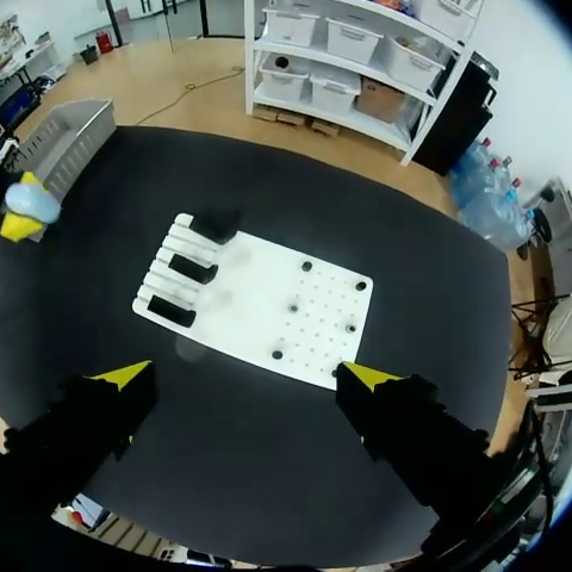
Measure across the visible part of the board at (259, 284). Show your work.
True span ≈ 15.7 cm
Opposite edges: (234, 357), (274, 243)
Apparent span = √((274 - 234)² + (357 - 243)²) = 121 px
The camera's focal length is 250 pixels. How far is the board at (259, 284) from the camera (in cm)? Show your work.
Distance from the camera = focal length × true span / apparent span = 250 × 15.7 / 121 = 32.4 cm
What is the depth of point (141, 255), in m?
0.338
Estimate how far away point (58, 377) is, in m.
0.272
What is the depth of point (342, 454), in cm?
25.5
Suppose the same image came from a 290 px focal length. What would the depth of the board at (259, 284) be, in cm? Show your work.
Distance from the camera = focal length × true span / apparent span = 290 × 15.7 / 121 = 37.6 cm
